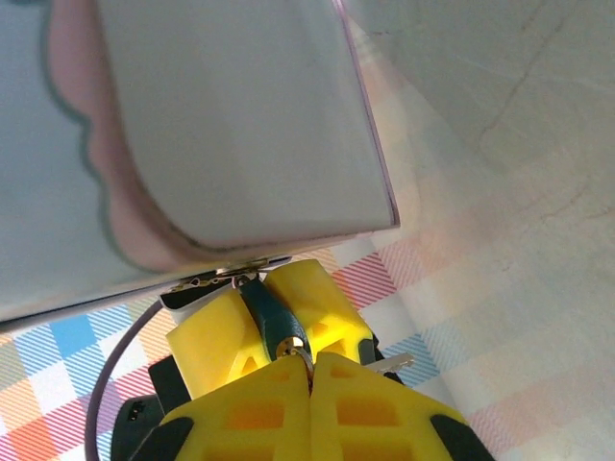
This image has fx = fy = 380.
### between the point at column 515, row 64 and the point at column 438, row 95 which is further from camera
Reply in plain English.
The point at column 438, row 95 is further away.

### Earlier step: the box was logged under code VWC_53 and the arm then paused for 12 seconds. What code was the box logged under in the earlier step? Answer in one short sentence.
The box was logged under code VWC_53.

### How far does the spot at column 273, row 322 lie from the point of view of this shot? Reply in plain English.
I'd say 4.0 inches.

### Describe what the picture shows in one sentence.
Yellow gripper fingers hold a dark teal piece with a metal ring against the edge of a pale blue, pink and white box, on a colourful checked cloth.

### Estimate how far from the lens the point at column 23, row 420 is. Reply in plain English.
Around 31.3 inches.

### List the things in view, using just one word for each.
Box, gripper, cable, tablecloth

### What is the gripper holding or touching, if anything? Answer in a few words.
A dark teal object with a metal ring

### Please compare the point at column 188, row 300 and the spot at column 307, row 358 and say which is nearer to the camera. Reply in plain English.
Closer: the spot at column 307, row 358

